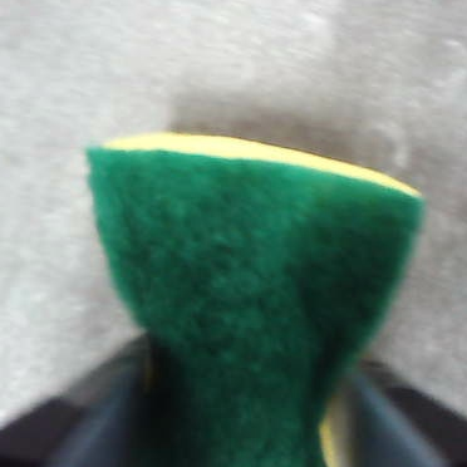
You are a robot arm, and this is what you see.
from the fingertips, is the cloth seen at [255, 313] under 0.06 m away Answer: Yes.
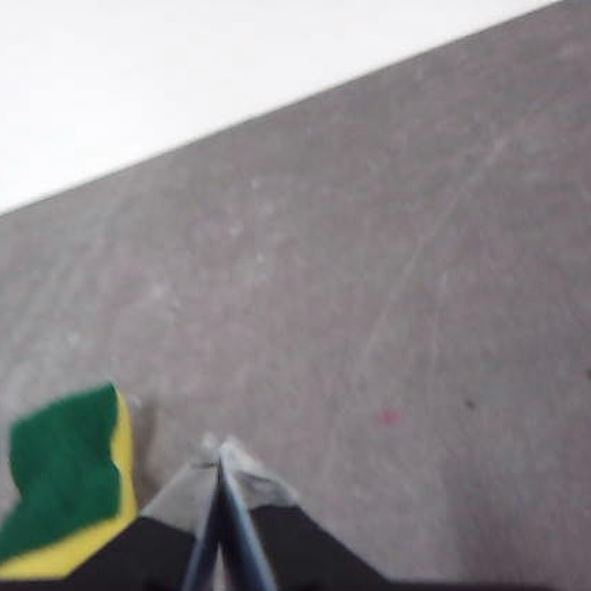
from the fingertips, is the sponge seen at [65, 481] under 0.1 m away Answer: No.
